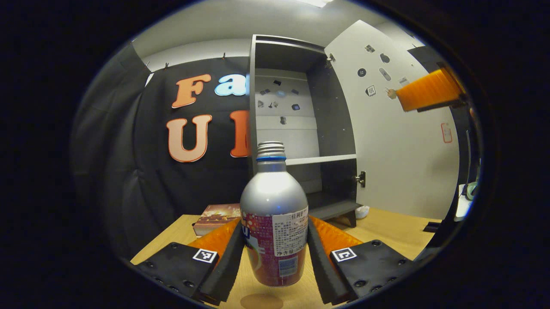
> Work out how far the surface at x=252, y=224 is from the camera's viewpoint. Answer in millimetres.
The surface at x=252, y=224 is at a depth of 98 mm.
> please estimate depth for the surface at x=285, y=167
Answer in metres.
From where the picture was taken, the surface at x=285, y=167 is about 0.125 m away.
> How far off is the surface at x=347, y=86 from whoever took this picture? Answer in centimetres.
The surface at x=347, y=86 appears at a camera distance of 41.8 cm.
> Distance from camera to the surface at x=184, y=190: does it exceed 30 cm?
Yes.
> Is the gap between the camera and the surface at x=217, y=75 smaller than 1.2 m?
Yes.
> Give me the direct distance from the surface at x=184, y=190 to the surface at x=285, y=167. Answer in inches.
The distance separating the surface at x=184, y=190 and the surface at x=285, y=167 is roughly 33.6 in.
